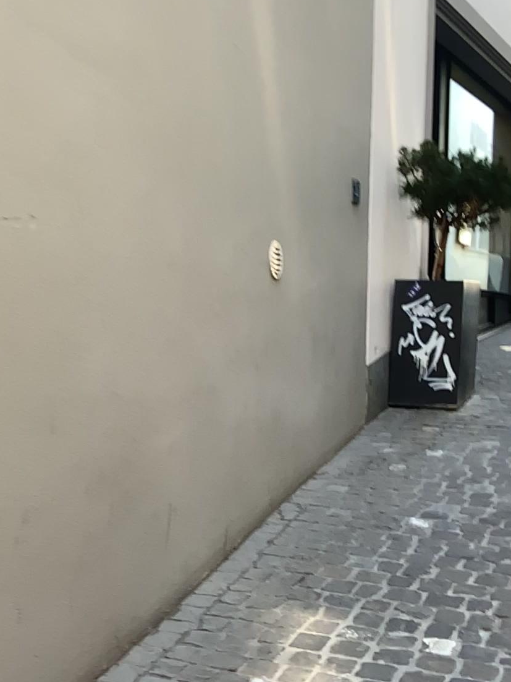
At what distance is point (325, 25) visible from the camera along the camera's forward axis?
4761mm

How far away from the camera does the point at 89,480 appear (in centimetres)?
252

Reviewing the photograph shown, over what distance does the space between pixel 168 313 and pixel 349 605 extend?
104 centimetres

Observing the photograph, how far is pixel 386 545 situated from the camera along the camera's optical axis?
3523mm

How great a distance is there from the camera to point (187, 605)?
9.94 ft

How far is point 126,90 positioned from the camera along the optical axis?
268 cm

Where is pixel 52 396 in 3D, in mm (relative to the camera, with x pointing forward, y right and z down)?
(2333, -484, 133)

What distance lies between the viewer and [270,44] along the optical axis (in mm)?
3822

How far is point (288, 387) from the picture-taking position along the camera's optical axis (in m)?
4.14

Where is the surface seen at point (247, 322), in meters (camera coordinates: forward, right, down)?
(3.64, -0.03, -0.07)

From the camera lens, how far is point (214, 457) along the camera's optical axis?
336 centimetres

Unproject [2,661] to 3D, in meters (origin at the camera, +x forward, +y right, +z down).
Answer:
(2.12, -0.56, 0.71)

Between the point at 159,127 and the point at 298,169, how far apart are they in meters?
1.52

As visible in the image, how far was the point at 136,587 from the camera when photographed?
279 cm
